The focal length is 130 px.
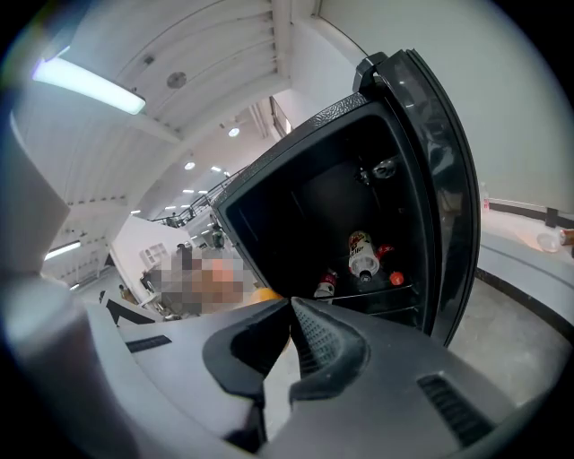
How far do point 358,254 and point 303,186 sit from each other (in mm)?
333

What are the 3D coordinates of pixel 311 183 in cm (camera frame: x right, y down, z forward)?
(8.6, -18.7, 51.5)

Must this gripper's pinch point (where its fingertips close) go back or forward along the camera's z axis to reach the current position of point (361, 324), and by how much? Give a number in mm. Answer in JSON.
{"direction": "back", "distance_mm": 46}

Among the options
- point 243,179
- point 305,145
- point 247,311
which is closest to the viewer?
point 247,311

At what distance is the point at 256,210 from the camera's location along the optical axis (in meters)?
0.38

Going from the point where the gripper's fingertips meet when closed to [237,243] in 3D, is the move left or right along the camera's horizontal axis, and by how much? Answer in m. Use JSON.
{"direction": "left", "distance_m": 0.123}

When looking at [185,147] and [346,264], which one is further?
[185,147]

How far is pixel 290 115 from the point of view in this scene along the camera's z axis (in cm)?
273.8

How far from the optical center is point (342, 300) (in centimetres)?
39.7

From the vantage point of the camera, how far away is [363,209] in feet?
1.53

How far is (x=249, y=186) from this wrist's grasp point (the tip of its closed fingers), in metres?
0.21

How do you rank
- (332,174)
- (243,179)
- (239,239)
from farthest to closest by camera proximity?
(332,174), (239,239), (243,179)

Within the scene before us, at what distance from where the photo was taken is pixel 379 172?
19.3 centimetres

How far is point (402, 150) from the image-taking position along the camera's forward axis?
134mm

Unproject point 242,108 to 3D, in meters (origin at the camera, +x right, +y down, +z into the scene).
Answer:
(-0.803, -2.094, 1.782)

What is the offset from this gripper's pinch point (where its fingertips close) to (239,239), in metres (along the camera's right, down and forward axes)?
(-0.116, -0.031, 0.211)

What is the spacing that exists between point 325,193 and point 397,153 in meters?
0.36

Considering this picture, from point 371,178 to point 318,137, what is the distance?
0.395ft

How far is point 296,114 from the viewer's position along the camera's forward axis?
239.6cm

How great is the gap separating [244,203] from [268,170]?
14.1 centimetres

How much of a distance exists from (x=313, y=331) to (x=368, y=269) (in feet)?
1.08

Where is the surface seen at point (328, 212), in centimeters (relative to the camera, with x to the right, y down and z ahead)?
(15.7, -7.6, 53.4)

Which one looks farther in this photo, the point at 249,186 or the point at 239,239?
the point at 239,239

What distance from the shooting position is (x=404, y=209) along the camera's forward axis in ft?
0.69

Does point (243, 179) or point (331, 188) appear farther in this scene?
point (331, 188)

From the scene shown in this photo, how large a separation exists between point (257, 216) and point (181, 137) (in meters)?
2.70

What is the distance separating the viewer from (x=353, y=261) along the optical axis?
0.36 metres
